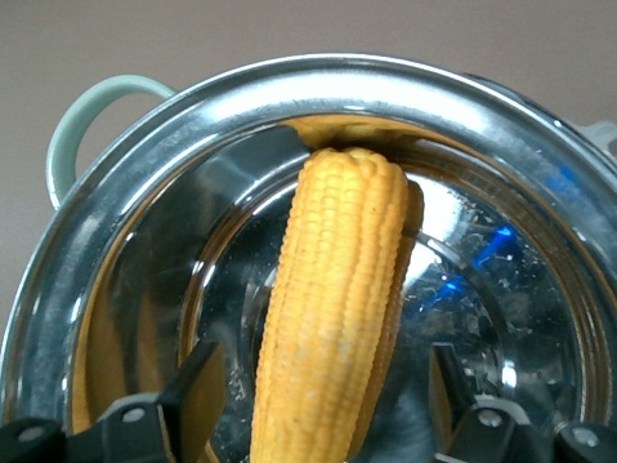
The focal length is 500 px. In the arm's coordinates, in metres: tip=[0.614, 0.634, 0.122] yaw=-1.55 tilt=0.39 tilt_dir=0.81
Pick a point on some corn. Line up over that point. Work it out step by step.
Corn: at (335, 299)
Where the gripper would land: (360, 348)
Error right in the image ≈ -0.008 m
Error up in the image ≈ 0.019 m
Image right, in the arm's axes = (cos(yaw), sin(yaw)) = (cos(-1.55), sin(-1.55)) = (0.021, -1.000)
Image up, in the arm's axes = (-sin(yaw), cos(yaw)) = (1.000, 0.021)
Move = error right · image right + error up · image up = -0.008 · (0.021, -1.000) + 0.019 · (1.000, 0.021) = (0.019, 0.008) m
New position = tip + move = (0.614, 0.634) + (0.019, 0.008) = (0.633, 0.642) m
Distance to move = √(0.019² + 0.008²) = 0.021 m
Lined up already (within 0.02 m)? 0.021 ≥ 0.02, so no
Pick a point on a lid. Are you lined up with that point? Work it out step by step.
Lid: at (546, 270)
Where the gripper would land: (360, 348)
Error right in the image ≈ 0.073 m
Error up in the image ≈ 0.029 m
Image right, in the arm's axes = (cos(yaw), sin(yaw)) = (cos(-1.55), sin(-1.55)) = (0.021, -1.000)
Image up, in the arm's axes = (-sin(yaw), cos(yaw)) = (1.000, 0.021)
Move = error right · image right + error up · image up = 0.073 · (0.021, -1.000) + 0.029 · (1.000, 0.021) = (0.031, -0.072) m
New position = tip + move = (0.614, 0.634) + (0.031, -0.072) = (0.645, 0.562) m
Distance to move = √(0.031² + (-0.072)²) = 0.078 m
Lined up (within 0.02 m)? 0.078 ≥ 0.02, so no
